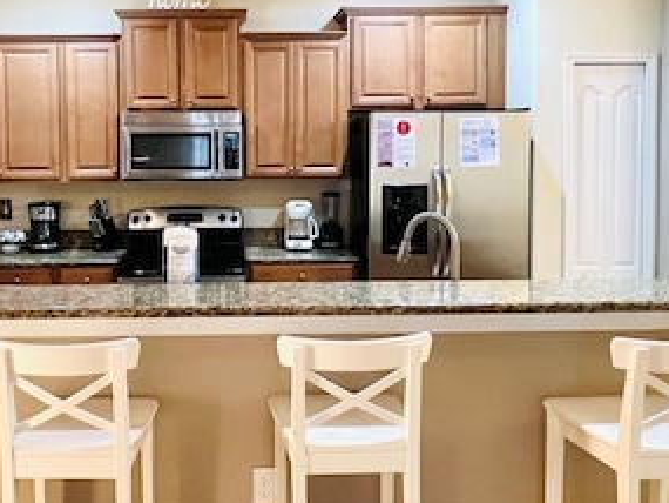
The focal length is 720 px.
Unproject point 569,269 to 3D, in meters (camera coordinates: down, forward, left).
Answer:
(0.09, 4.47, -1.34)

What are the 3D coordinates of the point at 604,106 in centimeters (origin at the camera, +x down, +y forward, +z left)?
(-85, 437, -153)

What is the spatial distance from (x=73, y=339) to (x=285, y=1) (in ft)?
10.6

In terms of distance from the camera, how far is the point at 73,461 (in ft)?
5.97

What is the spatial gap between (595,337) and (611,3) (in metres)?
2.56

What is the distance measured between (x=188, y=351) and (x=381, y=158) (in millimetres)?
2123

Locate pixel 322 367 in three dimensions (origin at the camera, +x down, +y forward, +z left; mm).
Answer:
(290, 1873, 40)

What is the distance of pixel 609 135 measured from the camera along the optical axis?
441 centimetres

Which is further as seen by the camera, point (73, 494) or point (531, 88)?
point (531, 88)

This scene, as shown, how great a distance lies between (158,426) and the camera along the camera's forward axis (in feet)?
7.57

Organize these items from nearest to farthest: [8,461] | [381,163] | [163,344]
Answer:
[8,461] → [163,344] → [381,163]

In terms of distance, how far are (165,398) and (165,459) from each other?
0.67ft

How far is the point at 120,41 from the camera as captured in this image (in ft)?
13.9

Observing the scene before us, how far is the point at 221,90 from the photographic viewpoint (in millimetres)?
4342

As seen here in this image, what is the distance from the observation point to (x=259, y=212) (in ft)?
15.9

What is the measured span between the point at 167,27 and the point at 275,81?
742 millimetres

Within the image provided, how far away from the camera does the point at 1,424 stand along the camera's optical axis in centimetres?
177

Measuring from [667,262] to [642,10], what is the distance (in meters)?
1.43

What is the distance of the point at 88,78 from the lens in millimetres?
4277

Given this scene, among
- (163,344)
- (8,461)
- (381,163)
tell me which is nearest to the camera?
(8,461)

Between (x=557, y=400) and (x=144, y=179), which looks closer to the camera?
(x=557, y=400)

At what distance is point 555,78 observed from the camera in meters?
4.26

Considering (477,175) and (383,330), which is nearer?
(383,330)
